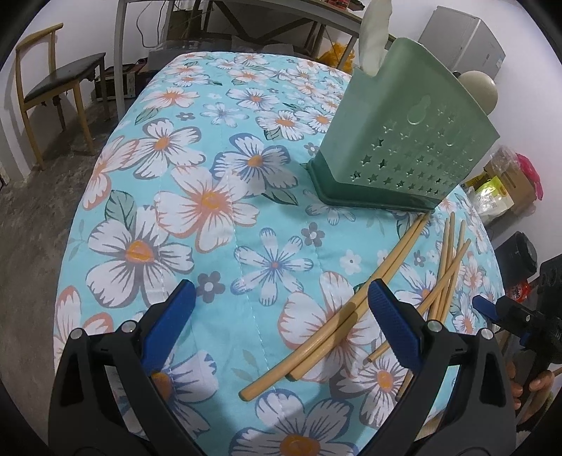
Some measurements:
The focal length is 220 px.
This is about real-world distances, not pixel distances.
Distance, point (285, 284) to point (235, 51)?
1.255m.
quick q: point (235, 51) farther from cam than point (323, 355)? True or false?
True.
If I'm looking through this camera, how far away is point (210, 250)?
0.118m.
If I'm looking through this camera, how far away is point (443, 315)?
0.137m.
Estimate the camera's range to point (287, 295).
0.120m.
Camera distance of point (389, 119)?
0.116m.
